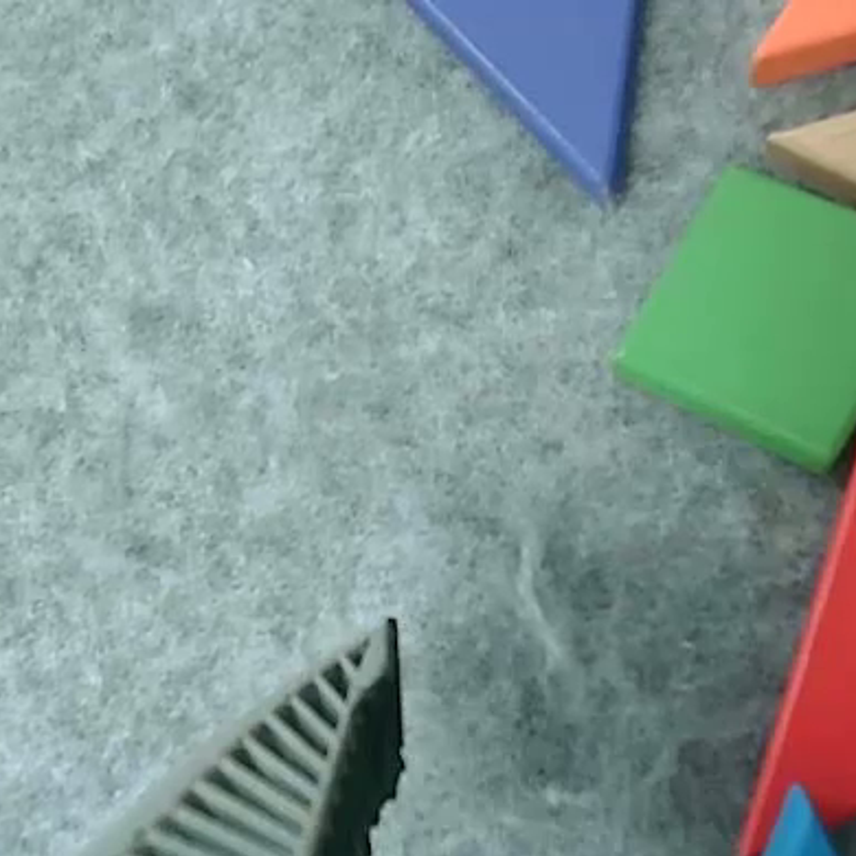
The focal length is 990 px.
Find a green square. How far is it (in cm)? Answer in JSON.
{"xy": [784, 308], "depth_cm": 14.1}
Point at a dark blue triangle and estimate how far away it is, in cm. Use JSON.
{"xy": [554, 55], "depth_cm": 15.7}
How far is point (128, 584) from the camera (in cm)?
17.0
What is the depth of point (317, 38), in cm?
18.2
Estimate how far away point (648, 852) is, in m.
0.142
